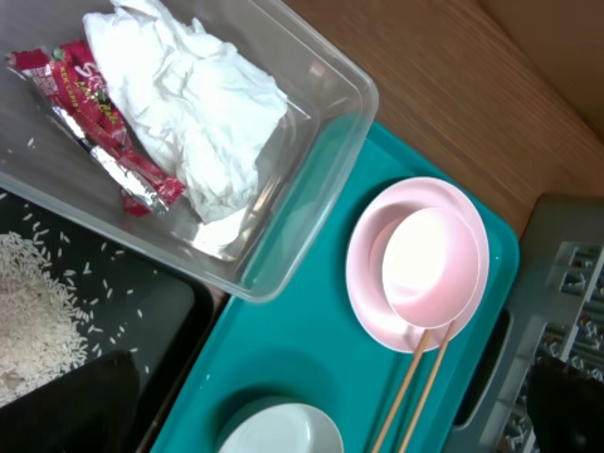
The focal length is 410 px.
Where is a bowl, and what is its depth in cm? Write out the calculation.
Pixel: (281, 425)
Edges: (225, 425), (335, 425)
Size in pixels = 335 - 225 = 110 px
True size: about 10.0 cm
Distance = focal length * true size / size in pixels = 410 * 10.0 / 110 = 37.3 cm
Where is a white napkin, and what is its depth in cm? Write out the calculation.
Pixel: (200, 102)
Edges: (137, 134), (235, 52)
Size in pixels = sqrt((235 - 137)^2 + (134 - 52)^2) = 128 px
True size: about 10.1 cm
Distance = focal length * true size / size in pixels = 410 * 10.1 / 128 = 32.4 cm
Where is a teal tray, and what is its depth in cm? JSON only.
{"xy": [290, 347], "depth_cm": 39.6}
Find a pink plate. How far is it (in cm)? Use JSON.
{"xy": [418, 194], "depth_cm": 43.4}
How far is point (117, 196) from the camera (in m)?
0.324
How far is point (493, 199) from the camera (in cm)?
50.8
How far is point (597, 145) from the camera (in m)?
0.589
